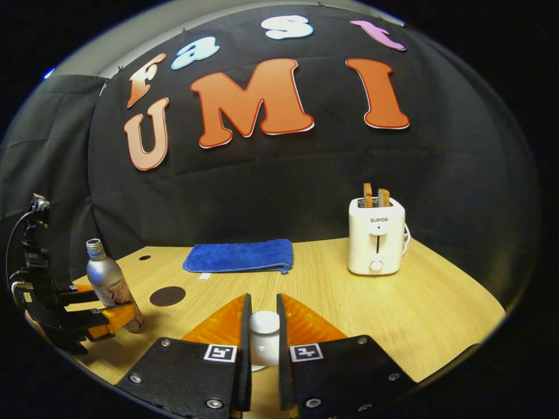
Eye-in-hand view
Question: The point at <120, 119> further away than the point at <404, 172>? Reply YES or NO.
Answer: YES.

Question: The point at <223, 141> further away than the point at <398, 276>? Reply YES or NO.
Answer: YES.

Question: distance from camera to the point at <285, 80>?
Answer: About 45.2 cm.

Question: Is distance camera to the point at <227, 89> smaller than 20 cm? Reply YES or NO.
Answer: NO.

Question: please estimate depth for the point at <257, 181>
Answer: Somewhere near 58.6 cm.

